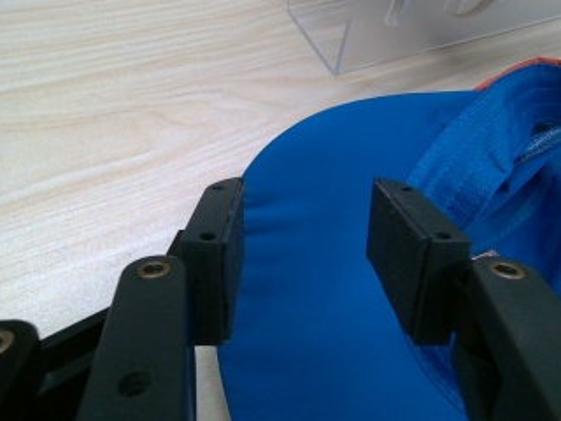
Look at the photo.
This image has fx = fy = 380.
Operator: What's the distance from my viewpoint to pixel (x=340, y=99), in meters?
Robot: 0.208 meters, roughly.
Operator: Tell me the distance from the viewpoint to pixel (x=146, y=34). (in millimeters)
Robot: The camera is 219 millimeters from pixel (x=146, y=34).
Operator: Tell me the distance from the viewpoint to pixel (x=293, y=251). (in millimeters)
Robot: Estimated at 142 millimeters.
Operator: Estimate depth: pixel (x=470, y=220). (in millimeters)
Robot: Close to 149 millimeters.
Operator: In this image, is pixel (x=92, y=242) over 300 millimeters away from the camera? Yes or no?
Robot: No.
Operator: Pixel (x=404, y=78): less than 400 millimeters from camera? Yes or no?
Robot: Yes.
